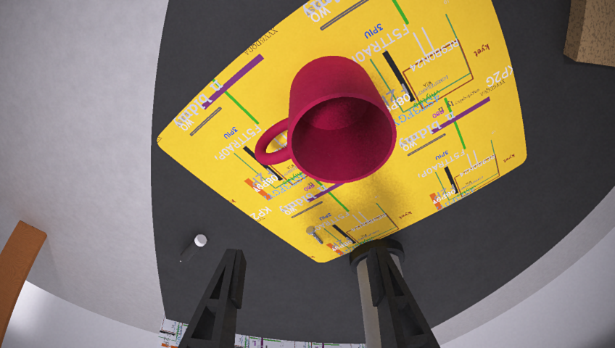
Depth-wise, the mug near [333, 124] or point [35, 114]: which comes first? mug near [333, 124]
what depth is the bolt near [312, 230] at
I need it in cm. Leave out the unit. 36.6
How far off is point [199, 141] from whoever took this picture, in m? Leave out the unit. 0.276
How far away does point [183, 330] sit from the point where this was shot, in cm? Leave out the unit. 68.2
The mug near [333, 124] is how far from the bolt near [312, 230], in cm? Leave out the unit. 16.1
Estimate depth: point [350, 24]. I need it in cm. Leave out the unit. 20.3
